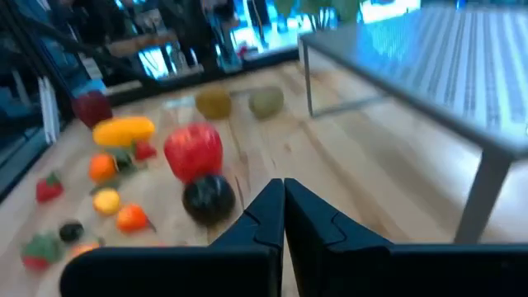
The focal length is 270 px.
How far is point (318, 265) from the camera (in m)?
0.064
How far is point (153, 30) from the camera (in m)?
0.532
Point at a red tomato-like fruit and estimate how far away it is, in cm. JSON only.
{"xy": [193, 143], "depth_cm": 32.6}
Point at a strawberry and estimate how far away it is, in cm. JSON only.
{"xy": [50, 189], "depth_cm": 38.8}
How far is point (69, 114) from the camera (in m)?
0.654
